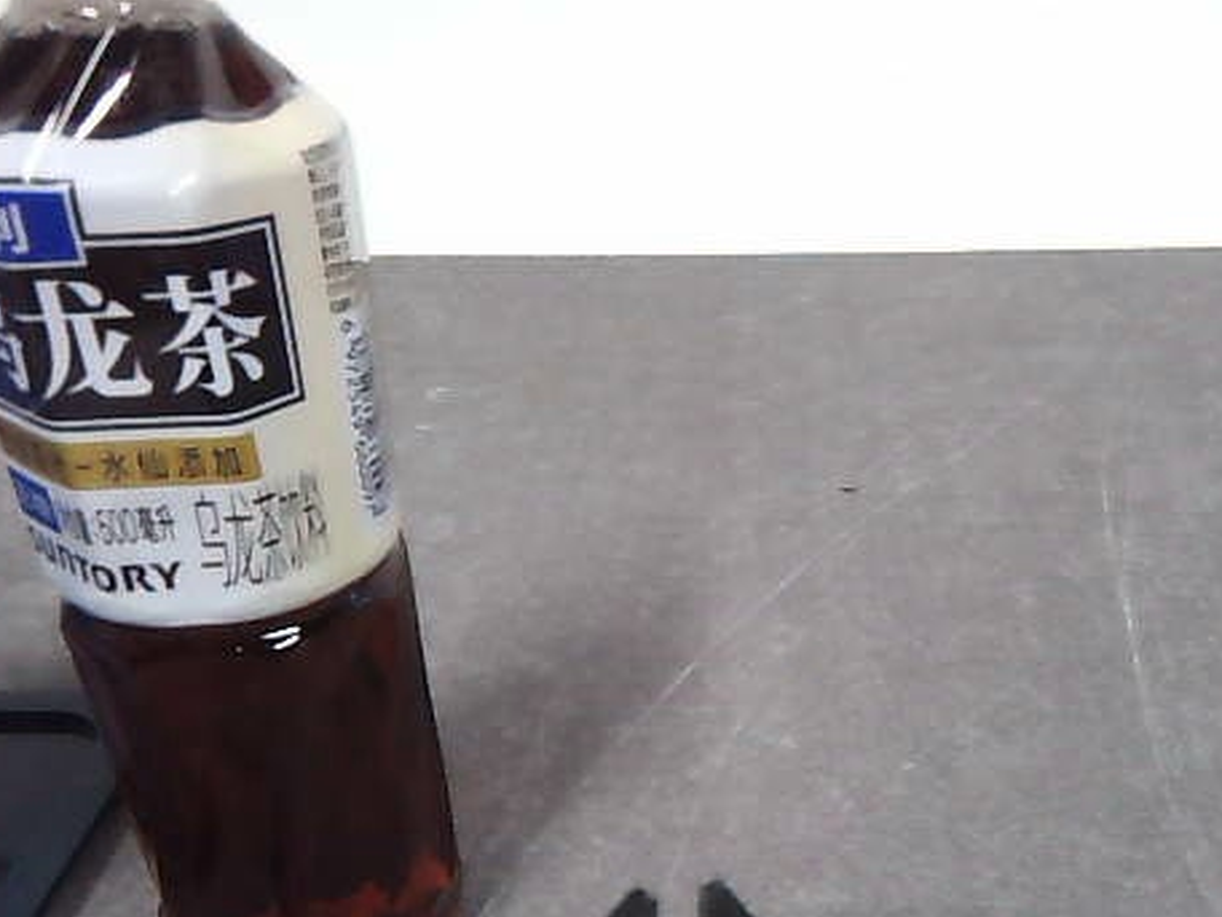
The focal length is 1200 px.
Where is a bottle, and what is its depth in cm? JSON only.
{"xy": [135, 186], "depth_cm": 15.9}
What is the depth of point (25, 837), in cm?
28.8
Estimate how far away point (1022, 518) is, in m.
0.427
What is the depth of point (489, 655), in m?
0.358
